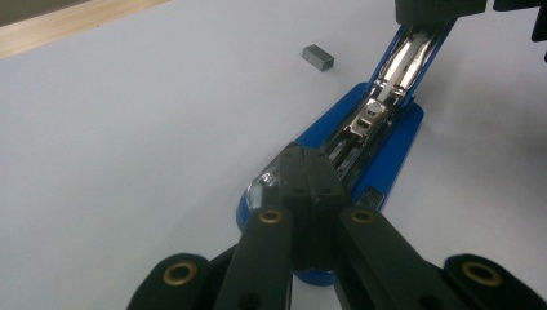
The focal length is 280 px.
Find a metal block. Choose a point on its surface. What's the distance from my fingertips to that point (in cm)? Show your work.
Where the fingertips would meet: at (297, 173), depth ≈ 11.4 cm
Metal block: at (318, 57), depth ≈ 21.8 cm
Forward = object depth - fingertip depth = 21.8 - 11.4 = 10.4 cm
Right of the fingertips ≈ 2.5 cm
Down from the fingertips ≈ -8.3 cm
Total distance = √(forward² + right² + down²) = √(10.4² + 2.5² + (-8.3)²) = 13.5 cm
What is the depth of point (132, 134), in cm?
16.5
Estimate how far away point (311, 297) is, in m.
0.12
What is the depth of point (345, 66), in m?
0.23
